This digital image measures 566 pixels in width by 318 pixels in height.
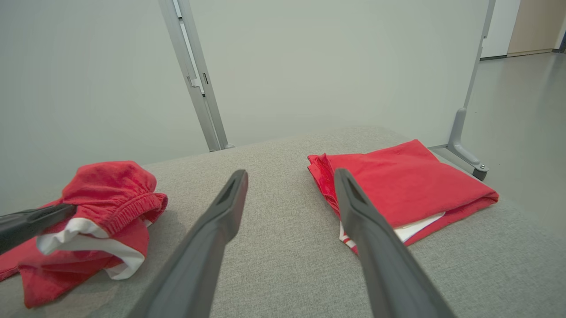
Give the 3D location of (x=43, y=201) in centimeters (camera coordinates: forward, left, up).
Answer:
(38.4, 44.4, -8.1)

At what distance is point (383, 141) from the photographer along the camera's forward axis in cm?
44.0

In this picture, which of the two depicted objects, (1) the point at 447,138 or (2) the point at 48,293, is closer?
(2) the point at 48,293

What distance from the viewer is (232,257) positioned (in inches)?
9.48

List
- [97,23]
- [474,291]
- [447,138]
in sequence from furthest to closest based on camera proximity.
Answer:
[447,138]
[97,23]
[474,291]

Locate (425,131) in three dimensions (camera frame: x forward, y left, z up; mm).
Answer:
(856, -574, 106)

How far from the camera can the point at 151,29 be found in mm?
578

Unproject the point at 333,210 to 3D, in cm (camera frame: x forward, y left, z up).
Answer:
(28.7, -6.9, -6.9)

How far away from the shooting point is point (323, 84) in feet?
2.284

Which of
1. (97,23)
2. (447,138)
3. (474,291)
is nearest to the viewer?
(474,291)

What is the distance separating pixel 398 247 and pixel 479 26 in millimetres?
961

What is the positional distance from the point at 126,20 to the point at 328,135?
0.609 metres

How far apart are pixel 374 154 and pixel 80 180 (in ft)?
1.242

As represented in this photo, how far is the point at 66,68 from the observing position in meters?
0.587

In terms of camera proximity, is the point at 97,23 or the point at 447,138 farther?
the point at 447,138

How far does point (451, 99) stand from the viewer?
793mm

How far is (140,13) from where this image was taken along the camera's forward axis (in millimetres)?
556

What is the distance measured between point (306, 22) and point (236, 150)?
0.429 meters

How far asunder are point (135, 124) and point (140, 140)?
5.6cm

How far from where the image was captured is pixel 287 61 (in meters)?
0.655

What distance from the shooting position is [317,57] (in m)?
0.656

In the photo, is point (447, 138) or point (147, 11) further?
point (447, 138)

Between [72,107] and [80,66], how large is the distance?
0.446 feet
